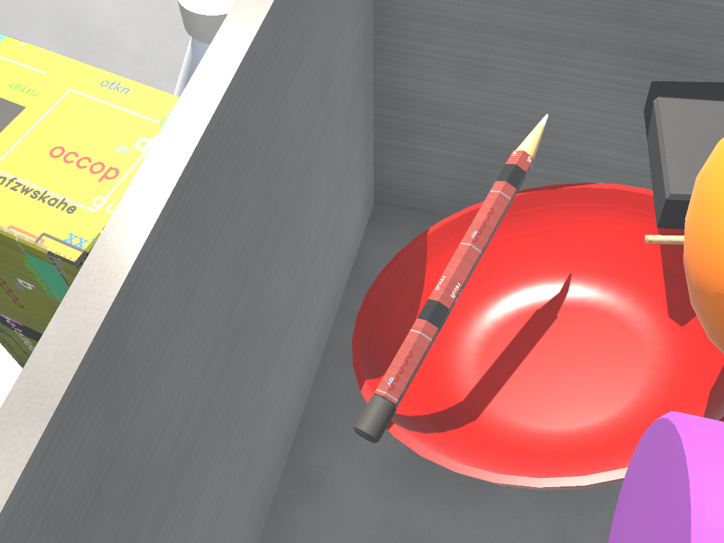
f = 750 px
Need to know the nearer one: the bowl at (544, 340) or the spot at pixel (284, 101).
1: the spot at pixel (284, 101) 2: the bowl at (544, 340)
Answer: 1
How much distance separates the camera from the spot at pixel (532, 102)?
1: 49.5 cm 2: 69.9 cm 3: 35.0 cm 4: 98.9 cm
Answer: 3
how far is the pencil at (447, 290) from the bowl at (544, 340) in real life
1: 5.9 cm 2: 24.0 cm 3: 11.9 cm
Answer: 1
Compared with the pencil at (447, 290), is the spot at pixel (500, 228) closer to the camera?
1: Yes 2: No
Answer: 2
From where this photo was taken, how far away is the spot at pixel (680, 403)?
1: 245.6 cm 2: 114.4 cm 3: 53.2 cm 4: 24.8 cm
Answer: 4
